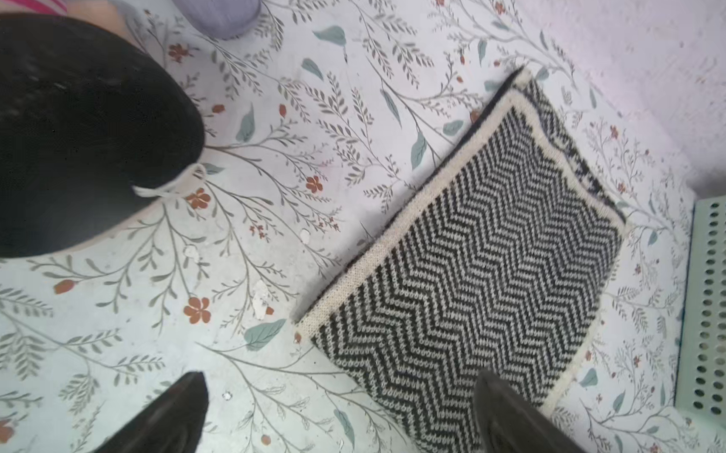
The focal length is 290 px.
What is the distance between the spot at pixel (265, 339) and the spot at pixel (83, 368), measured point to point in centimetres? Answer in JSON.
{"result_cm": 11.1}
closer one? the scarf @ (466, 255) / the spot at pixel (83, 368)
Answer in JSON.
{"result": "spot at pixel (83, 368)"}
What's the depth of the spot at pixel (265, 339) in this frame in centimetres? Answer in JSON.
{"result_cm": 21.4}
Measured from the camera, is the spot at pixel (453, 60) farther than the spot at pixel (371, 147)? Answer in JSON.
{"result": true}
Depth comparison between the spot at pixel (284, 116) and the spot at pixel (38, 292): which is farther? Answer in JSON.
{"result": "spot at pixel (284, 116)"}
